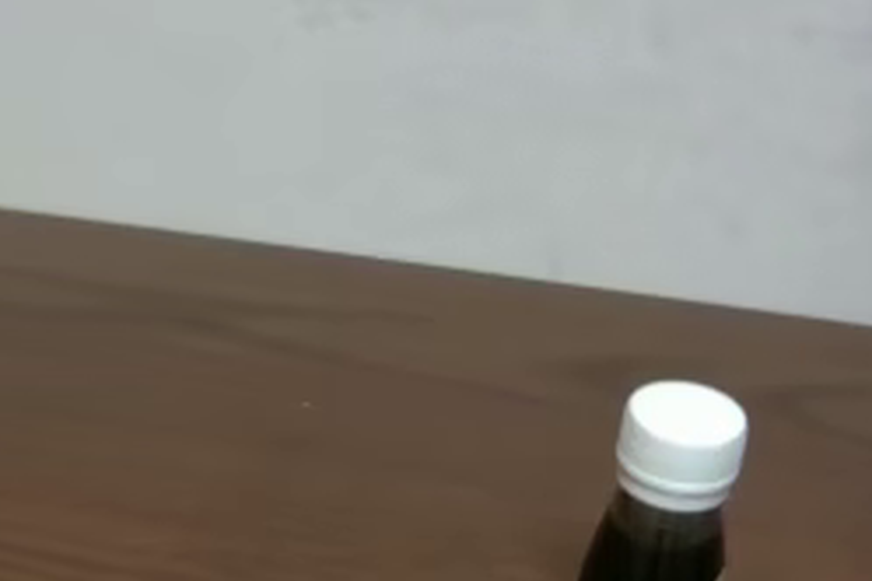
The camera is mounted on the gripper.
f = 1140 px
So how far away from us is the white cap in this picture?
A: 272 mm
B: 148 mm
C: 929 mm
D: 503 mm
Answer:
A
I'm wondering whether the white cap is less wide than 50 mm.
A: Yes
B: No
Answer:
A
